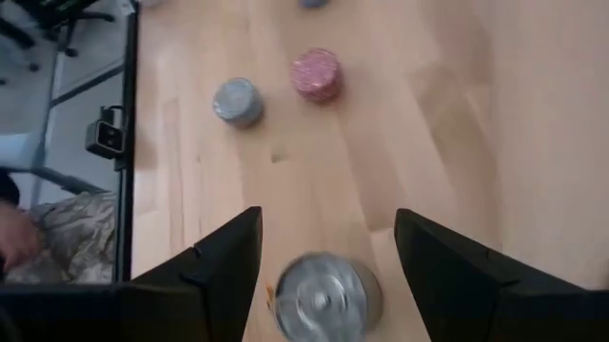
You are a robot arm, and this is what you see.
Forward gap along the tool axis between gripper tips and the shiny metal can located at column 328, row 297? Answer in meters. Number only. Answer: 0.088
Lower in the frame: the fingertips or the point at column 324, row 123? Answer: the fingertips
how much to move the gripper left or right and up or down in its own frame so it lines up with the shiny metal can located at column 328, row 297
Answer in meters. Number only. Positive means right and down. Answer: 0.009, 0.117
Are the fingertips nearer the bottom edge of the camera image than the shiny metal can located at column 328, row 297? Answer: no
